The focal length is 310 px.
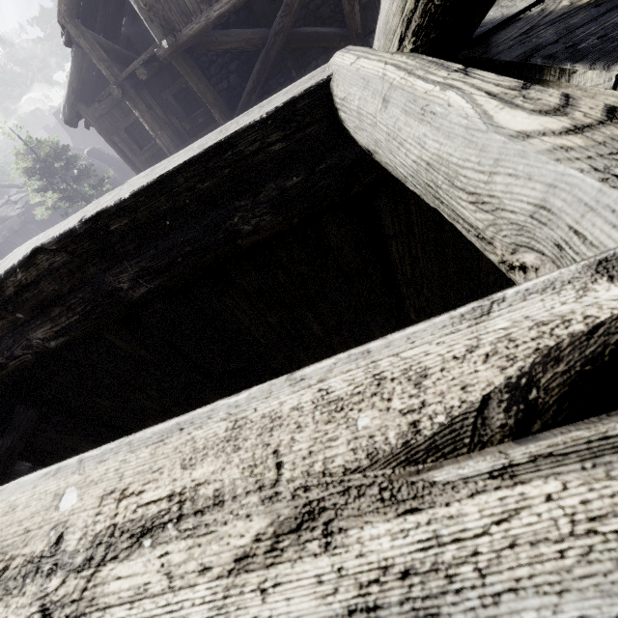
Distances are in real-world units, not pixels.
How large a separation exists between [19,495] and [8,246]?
1370 inches

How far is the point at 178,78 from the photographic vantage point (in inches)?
451

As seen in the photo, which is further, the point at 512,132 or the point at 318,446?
the point at 512,132

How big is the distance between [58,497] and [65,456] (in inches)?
154

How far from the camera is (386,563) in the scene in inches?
14.5

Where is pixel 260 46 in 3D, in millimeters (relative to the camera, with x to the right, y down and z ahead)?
(-1330, -7152, 8430)

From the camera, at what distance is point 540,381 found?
1.49 feet

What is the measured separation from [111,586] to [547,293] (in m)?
0.84

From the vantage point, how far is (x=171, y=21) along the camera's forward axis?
281 inches

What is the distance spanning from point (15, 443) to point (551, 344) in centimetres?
437

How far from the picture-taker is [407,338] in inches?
21.7

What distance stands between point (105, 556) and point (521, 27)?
227cm

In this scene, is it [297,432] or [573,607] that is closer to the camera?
[573,607]

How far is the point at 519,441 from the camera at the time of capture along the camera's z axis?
399 mm

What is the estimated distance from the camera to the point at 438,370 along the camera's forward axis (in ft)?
1.65

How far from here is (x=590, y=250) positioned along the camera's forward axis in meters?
0.54

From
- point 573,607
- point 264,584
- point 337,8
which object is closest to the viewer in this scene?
point 573,607

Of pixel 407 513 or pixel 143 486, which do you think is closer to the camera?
pixel 407 513

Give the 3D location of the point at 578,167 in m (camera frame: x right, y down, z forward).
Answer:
(0.50, -0.26, 0.57)

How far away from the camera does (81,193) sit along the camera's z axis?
62.7ft

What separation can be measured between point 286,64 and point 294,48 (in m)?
0.47

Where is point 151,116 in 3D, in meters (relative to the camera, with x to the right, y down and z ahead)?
(-5.15, -6.29, 10.09)

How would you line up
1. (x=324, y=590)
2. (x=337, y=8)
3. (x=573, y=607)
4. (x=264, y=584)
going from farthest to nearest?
(x=337, y=8) > (x=264, y=584) > (x=324, y=590) > (x=573, y=607)
